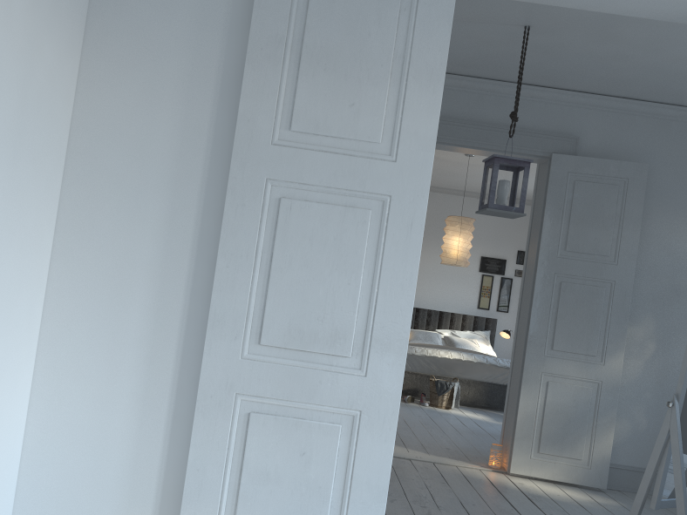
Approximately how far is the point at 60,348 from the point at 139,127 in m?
0.80

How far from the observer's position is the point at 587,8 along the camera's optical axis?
2.92m

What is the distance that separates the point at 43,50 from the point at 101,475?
139 centimetres

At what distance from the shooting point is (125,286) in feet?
8.52

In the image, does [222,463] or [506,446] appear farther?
[506,446]

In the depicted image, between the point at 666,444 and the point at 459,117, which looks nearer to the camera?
the point at 666,444

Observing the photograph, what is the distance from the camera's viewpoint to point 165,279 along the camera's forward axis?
2.61 metres

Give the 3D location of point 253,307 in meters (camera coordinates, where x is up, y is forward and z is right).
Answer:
(-0.16, 2.55, -0.30)

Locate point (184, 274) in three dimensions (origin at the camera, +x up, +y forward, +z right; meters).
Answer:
(-0.06, 2.61, -0.54)

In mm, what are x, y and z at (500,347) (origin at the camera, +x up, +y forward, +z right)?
(-1304, 11333, 2278)

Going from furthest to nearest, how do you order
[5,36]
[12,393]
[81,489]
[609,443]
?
[609,443], [81,489], [12,393], [5,36]

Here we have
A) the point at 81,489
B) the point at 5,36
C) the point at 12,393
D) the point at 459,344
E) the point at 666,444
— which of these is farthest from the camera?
the point at 459,344

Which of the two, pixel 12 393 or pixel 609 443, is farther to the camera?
pixel 609 443

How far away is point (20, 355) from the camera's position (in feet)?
7.97

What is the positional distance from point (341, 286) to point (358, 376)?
30cm

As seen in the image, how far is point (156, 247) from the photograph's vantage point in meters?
2.61

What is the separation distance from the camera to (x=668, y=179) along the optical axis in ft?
19.0

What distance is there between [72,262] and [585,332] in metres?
4.03

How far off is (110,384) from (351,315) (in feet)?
2.80

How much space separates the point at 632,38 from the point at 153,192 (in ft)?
10.4

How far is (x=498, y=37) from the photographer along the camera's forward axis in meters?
4.79

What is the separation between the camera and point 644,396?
18.8ft

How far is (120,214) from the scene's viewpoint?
261 cm
